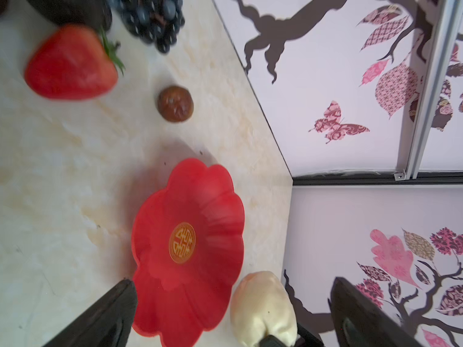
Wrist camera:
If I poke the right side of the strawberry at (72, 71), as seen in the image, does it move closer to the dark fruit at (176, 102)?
no
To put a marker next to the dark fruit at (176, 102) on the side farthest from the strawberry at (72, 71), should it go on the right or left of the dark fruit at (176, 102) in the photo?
right
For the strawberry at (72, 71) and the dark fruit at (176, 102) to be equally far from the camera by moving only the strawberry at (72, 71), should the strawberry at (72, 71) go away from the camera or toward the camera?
away from the camera
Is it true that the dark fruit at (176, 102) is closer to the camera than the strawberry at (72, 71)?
no
